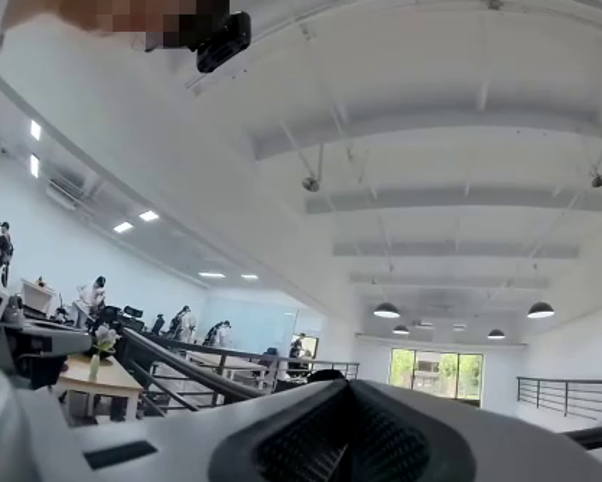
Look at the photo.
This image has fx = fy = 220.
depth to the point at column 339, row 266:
5.69 metres
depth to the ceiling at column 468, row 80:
1.48 metres
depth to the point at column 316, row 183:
2.35 metres
